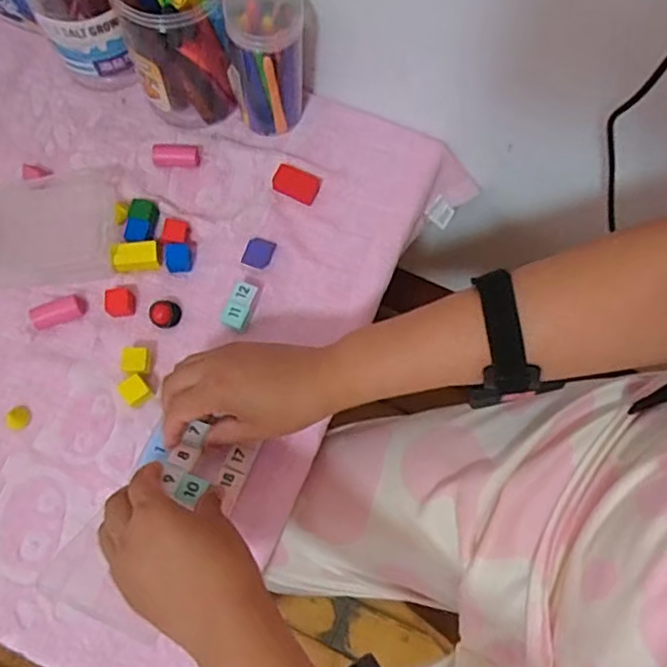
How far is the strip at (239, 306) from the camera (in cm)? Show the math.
Opposite edges: (249, 282), (231, 330)
Physical span ≈ 4.6 cm
Apparent span = √((249 - 231)² + (330 - 282)²) = 51 px
Focal length ≈ 610 px
Depth = focal length · physical span / apparent span = 610 · 4.6 / 51 = 55.0 cm
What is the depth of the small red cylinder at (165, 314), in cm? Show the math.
Opposite edges: (148, 313), (182, 313)
Physical span ≈ 3.0 cm
Apparent span = 182 - 148 = 34 px
Depth = focal length · physical span / apparent span = 610 · 3.0 / 34 = 53.8 cm
